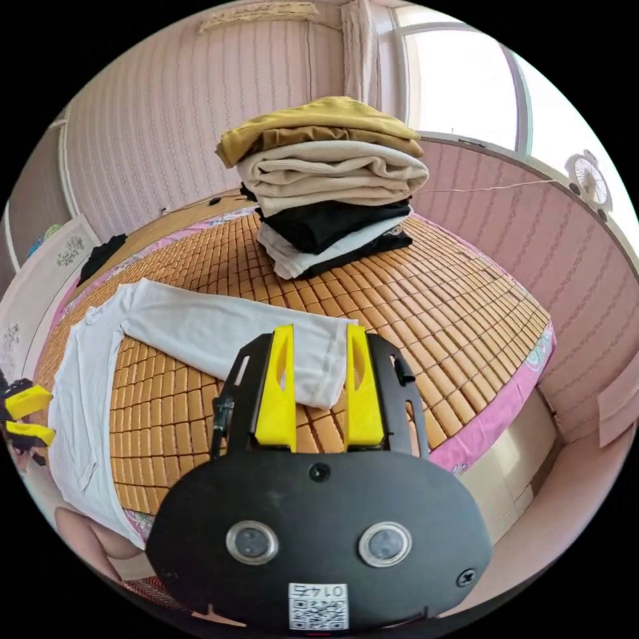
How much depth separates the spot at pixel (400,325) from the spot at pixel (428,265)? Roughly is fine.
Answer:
0.09 metres
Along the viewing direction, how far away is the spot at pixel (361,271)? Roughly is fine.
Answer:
0.33 metres
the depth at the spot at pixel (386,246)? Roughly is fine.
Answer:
0.37 metres
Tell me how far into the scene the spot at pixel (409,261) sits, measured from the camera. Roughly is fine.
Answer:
0.35 metres
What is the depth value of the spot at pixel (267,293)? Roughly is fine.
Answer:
0.31 metres
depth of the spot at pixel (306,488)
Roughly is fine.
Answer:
0.04 metres
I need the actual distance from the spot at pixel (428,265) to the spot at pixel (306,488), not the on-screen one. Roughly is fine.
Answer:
0.42 metres
